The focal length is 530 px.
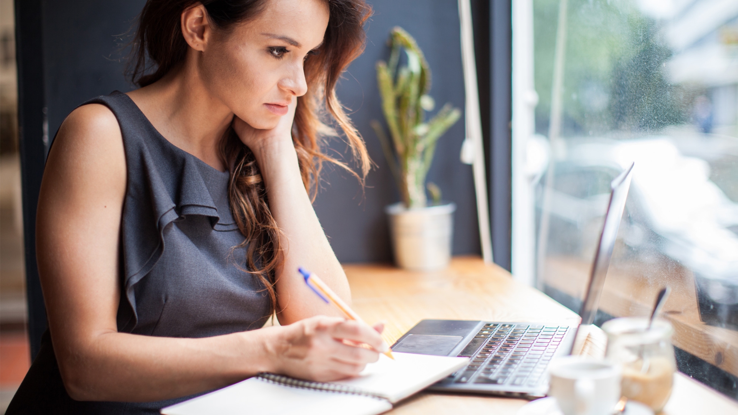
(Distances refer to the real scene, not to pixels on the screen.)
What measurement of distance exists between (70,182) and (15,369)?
262cm

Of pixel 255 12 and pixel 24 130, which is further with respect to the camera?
pixel 24 130

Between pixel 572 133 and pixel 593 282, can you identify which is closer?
pixel 593 282

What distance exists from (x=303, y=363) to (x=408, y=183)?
114cm

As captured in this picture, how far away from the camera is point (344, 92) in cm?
186

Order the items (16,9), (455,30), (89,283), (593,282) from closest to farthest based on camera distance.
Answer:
(593,282) → (89,283) → (16,9) → (455,30)

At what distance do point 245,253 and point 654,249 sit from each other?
2.71 feet

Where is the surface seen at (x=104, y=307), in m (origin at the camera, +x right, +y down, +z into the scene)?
(-0.39, 0.15, 0.78)

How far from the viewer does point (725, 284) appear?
897 mm

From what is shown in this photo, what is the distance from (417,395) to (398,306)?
0.64 meters

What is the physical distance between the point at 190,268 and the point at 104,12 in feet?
3.78

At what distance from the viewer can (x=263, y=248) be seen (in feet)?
3.48

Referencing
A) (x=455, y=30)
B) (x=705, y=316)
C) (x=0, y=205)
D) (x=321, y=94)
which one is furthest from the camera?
(x=0, y=205)

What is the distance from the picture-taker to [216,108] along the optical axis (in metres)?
1.06

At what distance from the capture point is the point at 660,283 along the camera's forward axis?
106cm

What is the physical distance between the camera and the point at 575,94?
1.57m

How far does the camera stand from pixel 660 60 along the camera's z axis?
3.49ft

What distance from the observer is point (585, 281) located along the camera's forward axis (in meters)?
1.50

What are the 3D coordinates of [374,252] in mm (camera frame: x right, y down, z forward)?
(22, 164, 1960)

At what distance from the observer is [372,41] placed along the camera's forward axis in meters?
1.86

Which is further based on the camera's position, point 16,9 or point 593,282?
point 16,9

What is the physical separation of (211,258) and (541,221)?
1.22m

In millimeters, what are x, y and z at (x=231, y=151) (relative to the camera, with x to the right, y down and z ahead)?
(-297, -122, 1154)
